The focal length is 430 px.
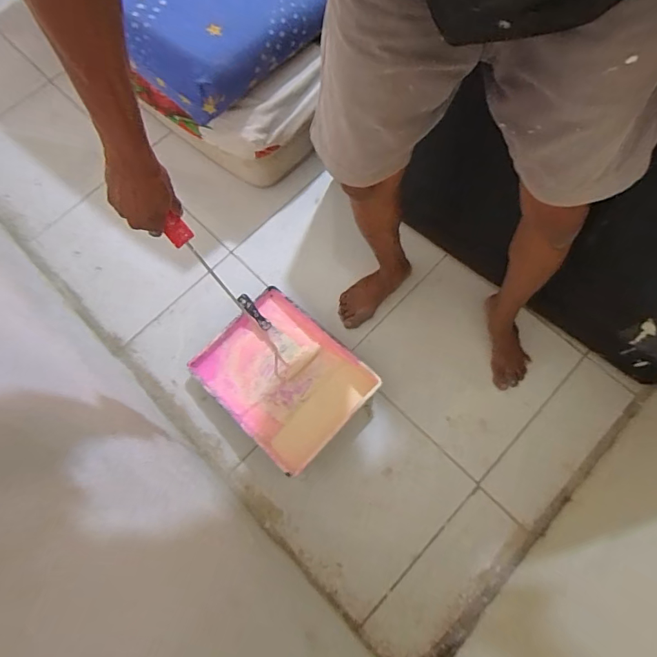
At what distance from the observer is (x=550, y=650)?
2.241 ft

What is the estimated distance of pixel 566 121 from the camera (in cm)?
46.1

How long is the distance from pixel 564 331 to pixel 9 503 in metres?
1.079

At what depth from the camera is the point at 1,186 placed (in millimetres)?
1172

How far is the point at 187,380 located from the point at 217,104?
603 mm

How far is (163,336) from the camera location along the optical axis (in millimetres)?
1049

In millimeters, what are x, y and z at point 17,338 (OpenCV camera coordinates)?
(-441, 14, 604)

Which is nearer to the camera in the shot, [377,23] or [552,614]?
[377,23]

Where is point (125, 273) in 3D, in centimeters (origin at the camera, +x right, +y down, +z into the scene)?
(-52.6, -14.3, 110.5)

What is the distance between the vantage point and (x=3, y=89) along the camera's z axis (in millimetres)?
1298

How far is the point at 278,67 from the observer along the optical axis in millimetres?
938

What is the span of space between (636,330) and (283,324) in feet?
2.508

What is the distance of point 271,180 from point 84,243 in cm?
53.0

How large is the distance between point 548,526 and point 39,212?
1.490 metres

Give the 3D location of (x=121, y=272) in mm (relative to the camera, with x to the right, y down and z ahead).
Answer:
(-539, -145, 1108)

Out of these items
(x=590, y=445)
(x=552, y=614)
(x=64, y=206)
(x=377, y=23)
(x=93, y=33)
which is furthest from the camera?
(x=64, y=206)

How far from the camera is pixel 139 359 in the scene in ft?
3.365

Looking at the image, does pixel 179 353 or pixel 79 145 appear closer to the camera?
pixel 179 353

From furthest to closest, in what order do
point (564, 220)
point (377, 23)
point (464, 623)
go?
point (464, 623)
point (564, 220)
point (377, 23)

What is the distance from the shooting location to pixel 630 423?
95.3cm

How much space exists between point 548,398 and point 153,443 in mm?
845

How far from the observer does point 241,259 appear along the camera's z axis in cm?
107.7
